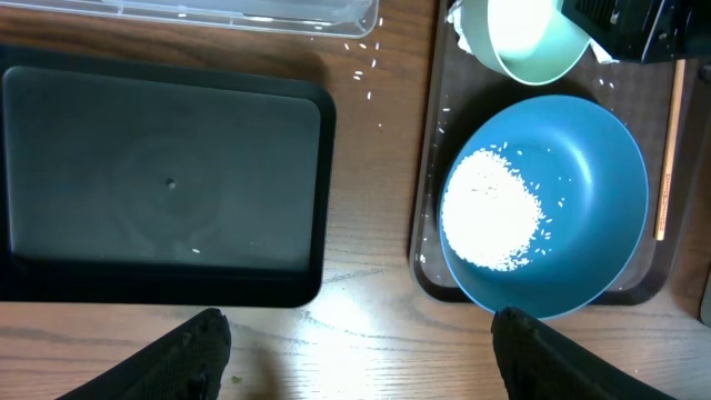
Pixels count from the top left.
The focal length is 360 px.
Prompt: Relative to the mint-green bowl @ (x=527, y=42), is the camera's pointing error a rightward one? Return JSON.
Response: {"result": "no"}

Prompt: Moving sideways at a steady speed, the mint-green bowl @ (x=527, y=42) would exit the picture quickest by heading which way, left or right? Return JSON.
Response: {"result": "right"}

